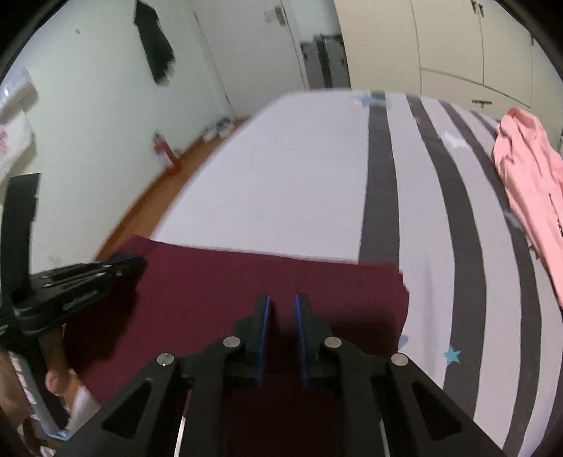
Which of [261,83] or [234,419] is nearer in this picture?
[234,419]

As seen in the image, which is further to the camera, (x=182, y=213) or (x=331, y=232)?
(x=182, y=213)

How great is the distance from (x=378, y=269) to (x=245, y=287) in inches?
3.72

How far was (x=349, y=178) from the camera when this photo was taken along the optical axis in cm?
23.4

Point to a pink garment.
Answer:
(531, 176)

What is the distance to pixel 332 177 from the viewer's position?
0.242 metres

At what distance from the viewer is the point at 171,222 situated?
265 millimetres

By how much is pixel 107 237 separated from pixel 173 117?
3.306 ft

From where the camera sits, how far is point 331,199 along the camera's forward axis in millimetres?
220

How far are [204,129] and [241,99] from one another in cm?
42.6

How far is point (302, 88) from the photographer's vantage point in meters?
1.349

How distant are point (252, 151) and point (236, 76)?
168.6 cm

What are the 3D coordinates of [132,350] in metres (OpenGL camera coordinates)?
(-0.121, -0.087, -0.131)

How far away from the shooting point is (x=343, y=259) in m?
0.176

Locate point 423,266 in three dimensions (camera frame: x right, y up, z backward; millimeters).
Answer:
(119, -19, -151)

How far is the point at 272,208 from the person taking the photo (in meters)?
0.232

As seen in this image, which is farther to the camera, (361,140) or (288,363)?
(361,140)

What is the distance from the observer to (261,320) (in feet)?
0.309
